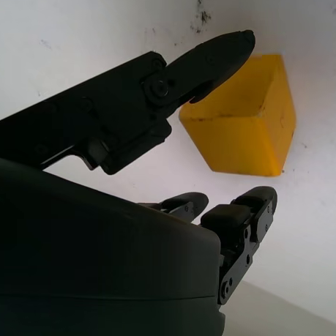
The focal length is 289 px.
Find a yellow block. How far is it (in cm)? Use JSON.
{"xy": [242, 127], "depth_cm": 14.2}
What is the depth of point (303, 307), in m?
0.578
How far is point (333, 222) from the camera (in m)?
0.267
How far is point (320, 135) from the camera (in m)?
0.190
